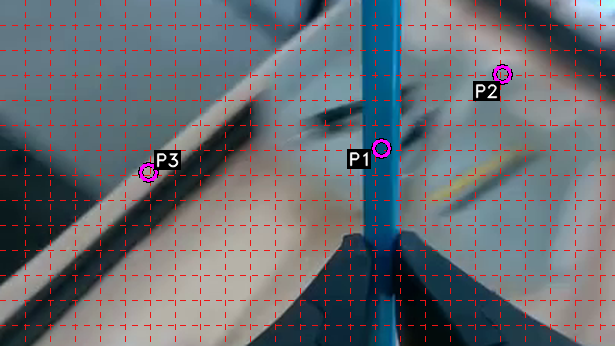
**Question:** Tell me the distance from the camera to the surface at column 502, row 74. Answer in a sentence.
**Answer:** From the lens, the surface at column 502, row 74 is about 46.3 cm away.

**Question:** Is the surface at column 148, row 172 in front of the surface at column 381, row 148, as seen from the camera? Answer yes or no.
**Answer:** no

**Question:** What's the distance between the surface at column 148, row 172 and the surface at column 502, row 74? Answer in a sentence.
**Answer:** Going straight from the surface at column 148, row 172 to the surface at column 502, row 74 covers 33.7 cm.

